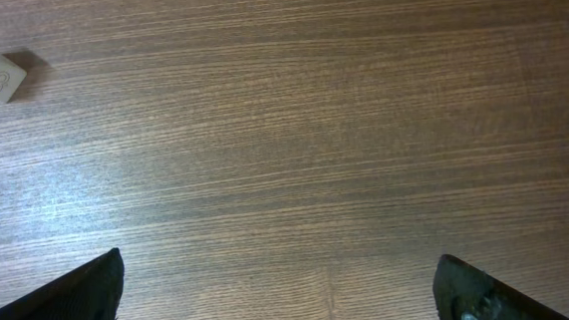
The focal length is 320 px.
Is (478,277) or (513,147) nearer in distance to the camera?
(478,277)

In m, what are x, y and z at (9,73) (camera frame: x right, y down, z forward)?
(-0.203, -0.064, 0.231)

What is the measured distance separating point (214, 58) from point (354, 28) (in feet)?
0.359

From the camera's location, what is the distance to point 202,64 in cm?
24.4

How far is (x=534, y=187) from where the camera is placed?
23.5 centimetres

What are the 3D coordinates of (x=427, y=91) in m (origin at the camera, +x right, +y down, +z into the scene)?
(0.107, -0.052, 0.241)

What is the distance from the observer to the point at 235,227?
235 millimetres

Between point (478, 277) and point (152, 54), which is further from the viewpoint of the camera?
point (152, 54)

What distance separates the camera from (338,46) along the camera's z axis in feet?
0.802

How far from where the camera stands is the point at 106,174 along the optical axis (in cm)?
23.9

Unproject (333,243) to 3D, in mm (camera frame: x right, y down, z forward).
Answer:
(35, 60, 233)

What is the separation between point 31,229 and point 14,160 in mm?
54

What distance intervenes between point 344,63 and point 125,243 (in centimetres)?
21.1

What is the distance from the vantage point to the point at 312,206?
236 mm

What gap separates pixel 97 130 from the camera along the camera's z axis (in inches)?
9.51

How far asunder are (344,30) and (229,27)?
0.290 feet

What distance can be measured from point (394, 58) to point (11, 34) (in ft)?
0.986

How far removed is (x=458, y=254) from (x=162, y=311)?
0.705 ft

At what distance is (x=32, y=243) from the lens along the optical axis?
0.236m

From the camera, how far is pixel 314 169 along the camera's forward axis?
238 mm
